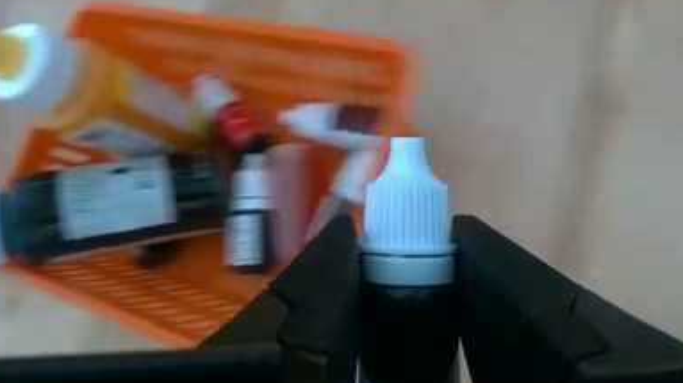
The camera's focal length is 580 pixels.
Which way, left or right, should the yellow-capped bottle be dragged across the image to reach the orange bin @ x=311, y=59? Format: JSON

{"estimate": "right"}

In relation to the yellow-capped bottle, is the white cap @ x=405, y=205 right or left in the image? Format: JSON

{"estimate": "right"}

When the orange bin @ x=311, y=59 is moved over to the white cap @ x=405, y=205, does it end up farther from the camera or closer to it? Format: JSON

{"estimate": "closer"}

Is the width of the white cap @ x=405, y=205 over 1 in? Format: JSON

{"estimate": false}

To reach the white cap @ x=405, y=205, which vertical direction in the picture must the orange bin @ x=311, y=59 travel? Format: JSON

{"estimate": "down"}

With respect to the white cap @ x=405, y=205, where is the yellow-capped bottle in depth from the camera: closer or farther? Format: JSON

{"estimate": "farther"}

To get the yellow-capped bottle onto the white cap @ x=405, y=205, is the required image direction down or up? Format: JSON

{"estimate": "down"}

